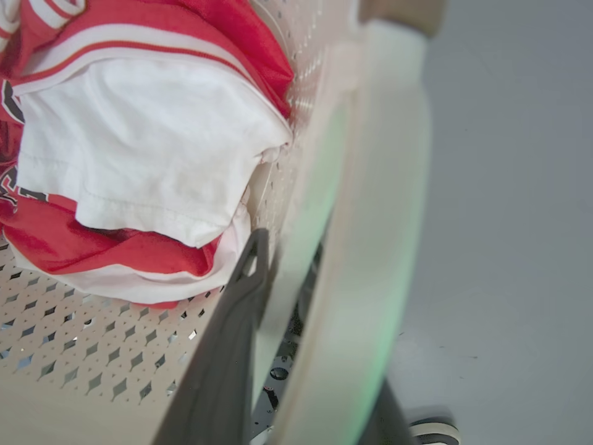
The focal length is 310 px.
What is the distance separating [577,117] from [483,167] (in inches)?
5.18

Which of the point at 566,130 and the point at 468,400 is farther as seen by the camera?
the point at 468,400

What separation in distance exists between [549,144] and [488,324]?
0.956ft

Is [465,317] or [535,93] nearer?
[535,93]

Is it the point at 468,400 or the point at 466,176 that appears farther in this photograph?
the point at 468,400

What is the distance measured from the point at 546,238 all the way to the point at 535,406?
33.9cm

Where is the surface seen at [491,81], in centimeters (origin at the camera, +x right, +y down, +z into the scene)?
(24.8, -18.0, 39.6)

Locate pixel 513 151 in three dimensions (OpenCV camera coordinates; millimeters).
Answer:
(294, -97, 425)

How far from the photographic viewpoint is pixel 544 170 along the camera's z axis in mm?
434

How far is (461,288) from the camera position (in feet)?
1.630

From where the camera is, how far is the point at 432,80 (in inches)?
15.61

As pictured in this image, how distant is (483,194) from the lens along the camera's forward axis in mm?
448

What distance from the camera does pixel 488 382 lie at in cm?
55.4

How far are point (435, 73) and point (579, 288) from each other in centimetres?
40.8

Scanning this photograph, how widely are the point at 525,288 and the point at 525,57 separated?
0.336 metres

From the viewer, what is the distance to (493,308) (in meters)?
0.506

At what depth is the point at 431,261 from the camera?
0.485m

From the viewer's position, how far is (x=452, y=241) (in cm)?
47.3

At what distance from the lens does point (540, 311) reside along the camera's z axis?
0.505 m

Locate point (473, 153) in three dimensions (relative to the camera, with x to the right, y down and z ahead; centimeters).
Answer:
(24.1, -9.5, 42.8)

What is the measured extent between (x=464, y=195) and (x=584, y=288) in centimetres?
25.8
